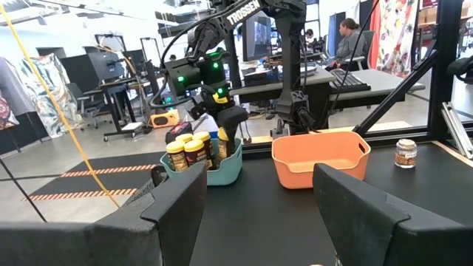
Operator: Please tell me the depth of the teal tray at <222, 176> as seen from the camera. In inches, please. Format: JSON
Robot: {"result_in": 23.4}
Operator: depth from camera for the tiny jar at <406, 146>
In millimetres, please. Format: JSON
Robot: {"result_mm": 544}
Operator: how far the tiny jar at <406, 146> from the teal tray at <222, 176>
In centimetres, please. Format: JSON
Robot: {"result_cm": 43.5}
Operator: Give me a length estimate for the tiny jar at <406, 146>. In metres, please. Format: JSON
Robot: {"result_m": 0.067}
